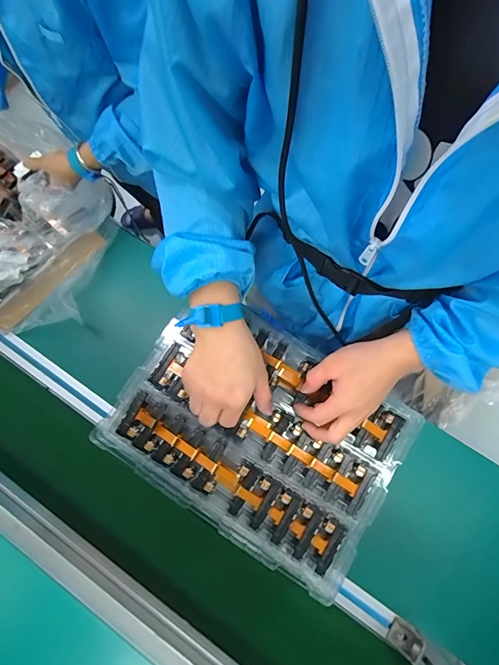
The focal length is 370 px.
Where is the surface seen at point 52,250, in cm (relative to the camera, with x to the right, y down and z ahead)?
(-39.7, -16.6, 74.9)

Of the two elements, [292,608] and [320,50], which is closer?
[320,50]

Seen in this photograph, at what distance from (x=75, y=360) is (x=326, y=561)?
26.24 inches

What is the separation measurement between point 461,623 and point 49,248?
101.2cm

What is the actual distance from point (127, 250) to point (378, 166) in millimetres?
740

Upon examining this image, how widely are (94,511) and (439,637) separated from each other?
0.764 meters

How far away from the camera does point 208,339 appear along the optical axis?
44.5cm

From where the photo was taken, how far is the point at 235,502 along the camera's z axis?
499mm

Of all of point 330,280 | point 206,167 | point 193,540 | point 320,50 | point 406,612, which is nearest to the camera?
point 320,50

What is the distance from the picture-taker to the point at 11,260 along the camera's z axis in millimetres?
723

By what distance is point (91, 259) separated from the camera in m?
0.764

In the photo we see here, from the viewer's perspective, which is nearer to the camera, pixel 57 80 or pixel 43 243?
pixel 57 80

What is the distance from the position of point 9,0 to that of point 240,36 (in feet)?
1.417

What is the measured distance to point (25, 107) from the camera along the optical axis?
772mm

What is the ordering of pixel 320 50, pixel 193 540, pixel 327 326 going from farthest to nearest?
1. pixel 193 540
2. pixel 327 326
3. pixel 320 50

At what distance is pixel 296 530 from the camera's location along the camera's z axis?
50.9cm

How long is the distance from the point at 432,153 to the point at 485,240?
0.321ft

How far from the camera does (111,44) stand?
497 mm

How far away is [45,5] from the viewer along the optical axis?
0.442 meters

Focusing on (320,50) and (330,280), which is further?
(330,280)

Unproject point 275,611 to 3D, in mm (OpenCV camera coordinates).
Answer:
(50, 536, 714)

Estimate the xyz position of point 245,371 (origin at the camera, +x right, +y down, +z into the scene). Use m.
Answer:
(-0.005, 0.047, 0.451)

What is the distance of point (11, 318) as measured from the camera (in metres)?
0.738
